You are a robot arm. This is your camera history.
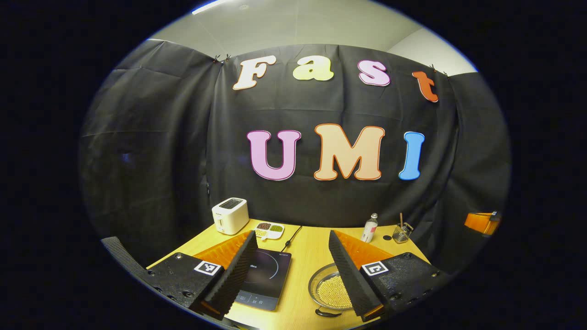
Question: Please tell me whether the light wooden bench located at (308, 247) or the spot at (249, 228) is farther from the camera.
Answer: The spot at (249, 228)

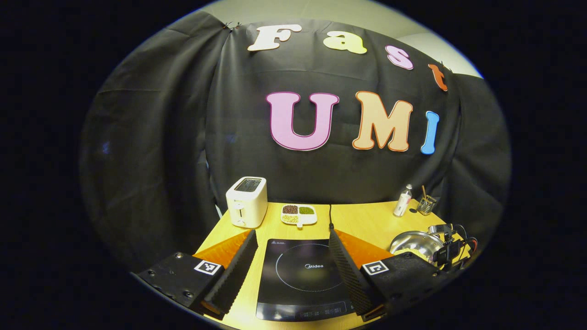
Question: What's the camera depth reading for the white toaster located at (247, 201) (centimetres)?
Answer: 46.8 centimeters

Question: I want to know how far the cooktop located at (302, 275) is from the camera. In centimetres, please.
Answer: 27.0 centimeters

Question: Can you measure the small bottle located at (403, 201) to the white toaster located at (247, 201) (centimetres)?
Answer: 67.4 centimeters

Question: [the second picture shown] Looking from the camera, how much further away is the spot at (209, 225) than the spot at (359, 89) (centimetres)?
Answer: 21.0 centimeters

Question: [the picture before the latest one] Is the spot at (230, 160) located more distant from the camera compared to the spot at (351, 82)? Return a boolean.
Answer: True

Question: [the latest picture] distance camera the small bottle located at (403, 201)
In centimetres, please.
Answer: 52.5 centimeters

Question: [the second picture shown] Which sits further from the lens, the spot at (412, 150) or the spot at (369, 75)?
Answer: The spot at (412, 150)

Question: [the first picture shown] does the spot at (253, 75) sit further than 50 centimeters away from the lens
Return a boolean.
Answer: True

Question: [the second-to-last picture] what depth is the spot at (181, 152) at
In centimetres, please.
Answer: 69.5 centimeters

